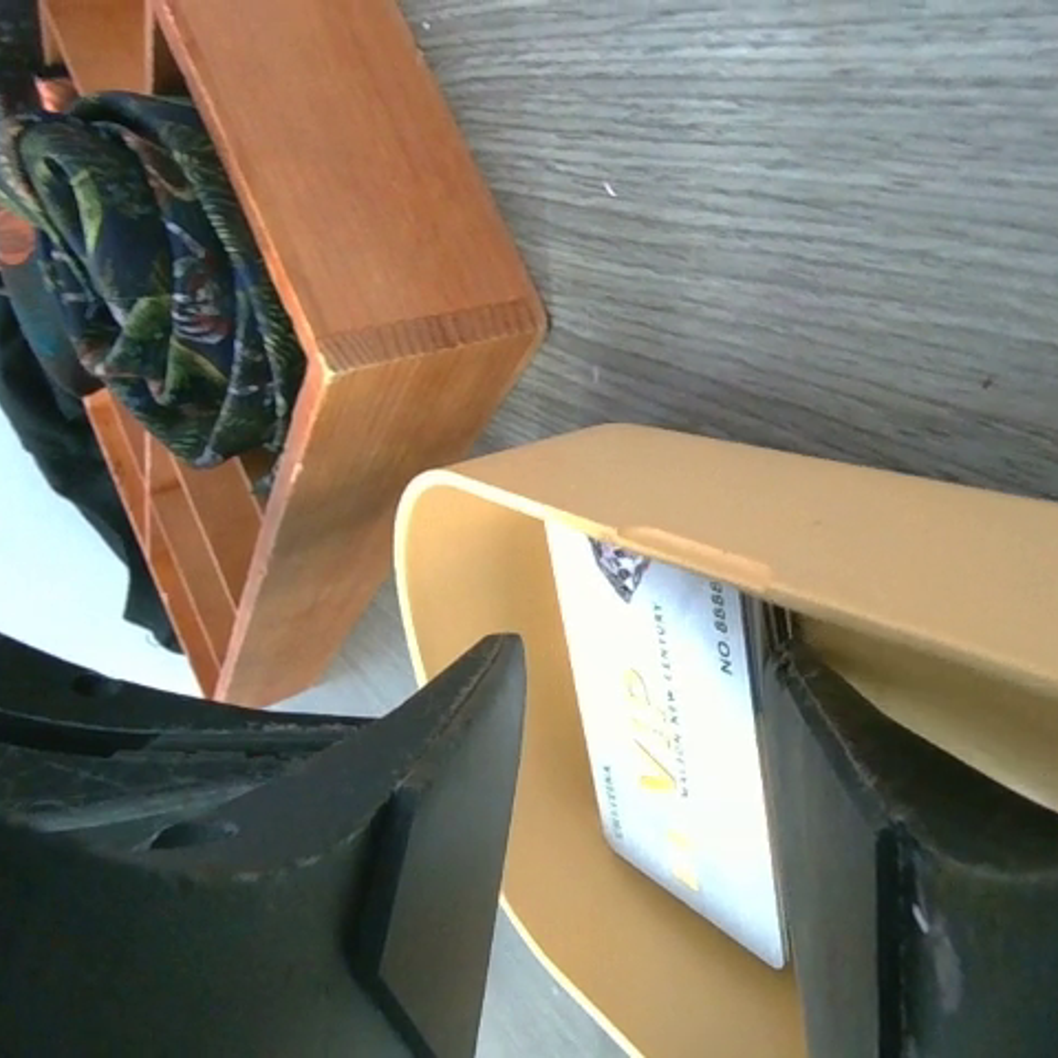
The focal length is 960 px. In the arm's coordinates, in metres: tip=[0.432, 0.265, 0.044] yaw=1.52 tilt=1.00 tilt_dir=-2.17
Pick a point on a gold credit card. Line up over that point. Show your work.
Gold credit card: at (657, 638)
Spot straight below the gripper: (669, 643)
Gap right in the picture ≈ -0.003 m
Gap up in the picture ≈ 0.000 m
Picture right, in the arm's axes = (cos(yaw), sin(yaw)) = (cos(1.52), sin(1.52)) = (0.051, 0.999)
Picture up, in the arm's axes = (-sin(yaw), cos(yaw)) = (-0.999, 0.051)
Move = gap right × picture right + gap up × picture up = -0.003 × (0.051, 0.999) + 0.000 × (-0.999, 0.051) = (0.000, -0.003) m
Goal = tip + move = (0.432, 0.265) + (0.000, -0.003) = (0.432, 0.262) m
Distance to move = √(0.000² + (-0.003)²) = 0.003 m
Lined up to begin with (within 0.02 m)? 0.003 < 0.02, so yes
